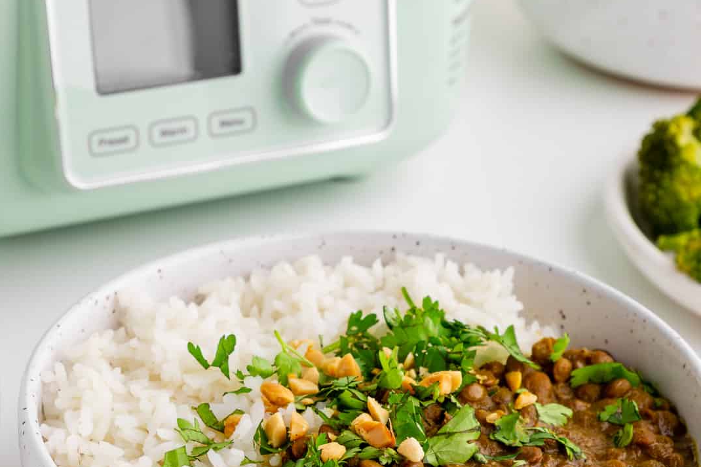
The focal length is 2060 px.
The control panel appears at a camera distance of 0.675 m.
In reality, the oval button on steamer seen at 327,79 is 0.029 m wide.
